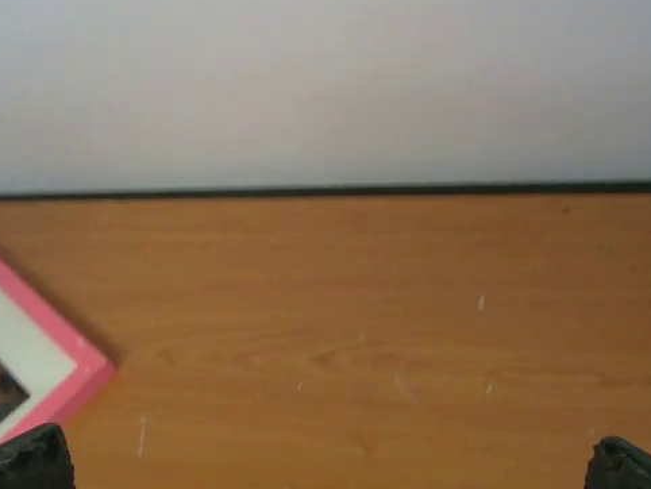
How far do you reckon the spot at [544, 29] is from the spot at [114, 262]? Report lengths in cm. 47.0
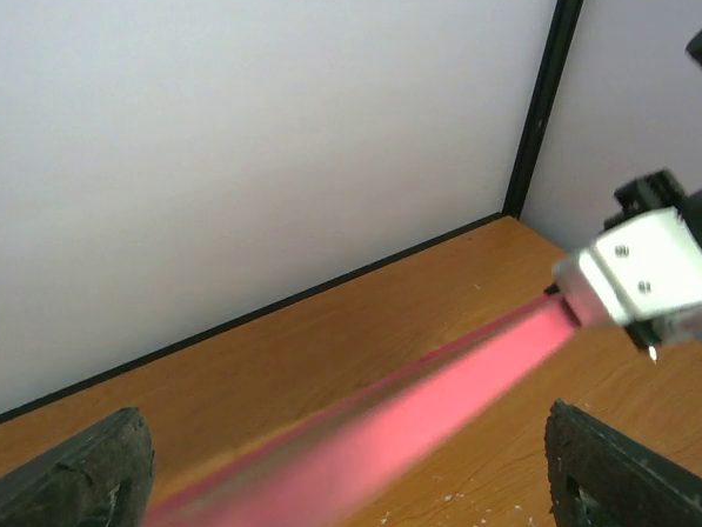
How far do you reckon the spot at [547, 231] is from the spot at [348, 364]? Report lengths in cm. 54.6
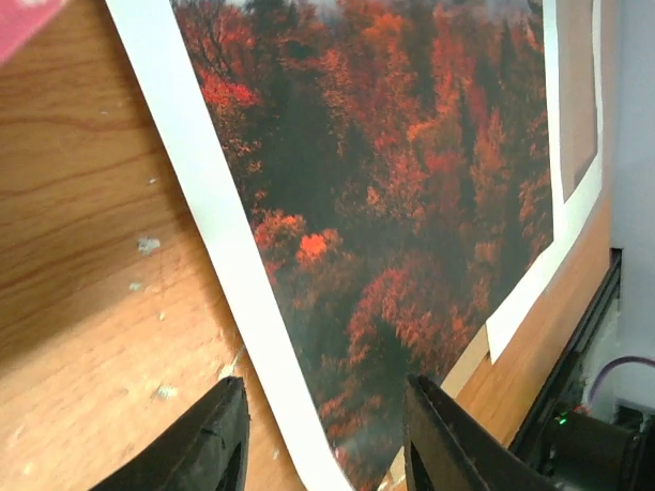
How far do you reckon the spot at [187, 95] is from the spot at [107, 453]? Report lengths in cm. 10.3
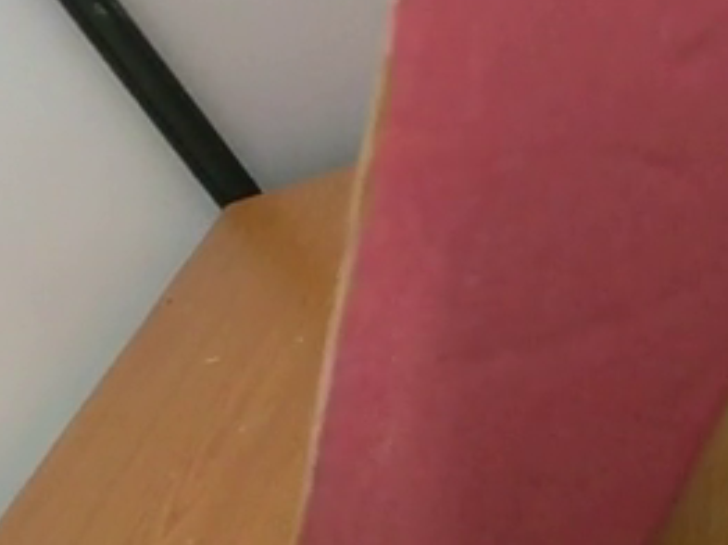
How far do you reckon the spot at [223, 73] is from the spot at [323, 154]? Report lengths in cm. 10.7
